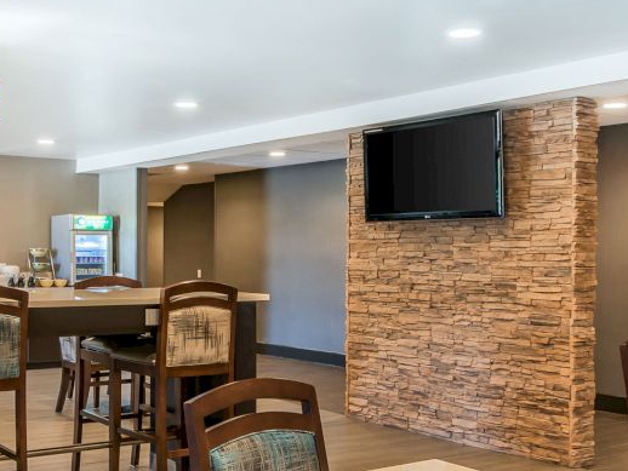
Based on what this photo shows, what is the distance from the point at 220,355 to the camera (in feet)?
14.4

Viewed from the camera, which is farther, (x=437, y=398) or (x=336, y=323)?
(x=336, y=323)

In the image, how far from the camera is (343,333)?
10074 millimetres

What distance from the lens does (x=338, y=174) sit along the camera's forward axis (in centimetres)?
1002

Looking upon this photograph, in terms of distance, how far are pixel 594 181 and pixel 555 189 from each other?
0.73 feet

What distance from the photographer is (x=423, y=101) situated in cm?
644

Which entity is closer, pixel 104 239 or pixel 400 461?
pixel 400 461

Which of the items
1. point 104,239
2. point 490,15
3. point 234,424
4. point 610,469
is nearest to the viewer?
point 234,424

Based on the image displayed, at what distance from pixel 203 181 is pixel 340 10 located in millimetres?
8335

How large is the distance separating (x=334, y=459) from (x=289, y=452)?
348 cm

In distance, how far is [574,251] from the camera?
18.6ft

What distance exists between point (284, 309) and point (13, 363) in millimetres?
7136

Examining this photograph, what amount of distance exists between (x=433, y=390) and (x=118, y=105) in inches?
124

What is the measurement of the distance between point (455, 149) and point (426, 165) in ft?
0.82

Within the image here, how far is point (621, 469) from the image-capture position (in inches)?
219

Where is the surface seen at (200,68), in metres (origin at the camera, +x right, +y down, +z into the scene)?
(-0.70, -1.00, 5.59)

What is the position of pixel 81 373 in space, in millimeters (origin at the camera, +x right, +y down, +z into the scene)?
(-1354, 801, 5110)

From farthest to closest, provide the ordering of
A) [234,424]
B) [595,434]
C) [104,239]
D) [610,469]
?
1. [104,239]
2. [595,434]
3. [610,469]
4. [234,424]

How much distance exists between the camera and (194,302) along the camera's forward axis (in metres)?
4.27

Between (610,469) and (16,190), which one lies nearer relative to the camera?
(610,469)

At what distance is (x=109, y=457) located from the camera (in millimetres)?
4666

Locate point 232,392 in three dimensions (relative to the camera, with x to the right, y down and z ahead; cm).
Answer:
(-19, 37, 206)

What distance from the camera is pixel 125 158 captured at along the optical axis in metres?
9.83
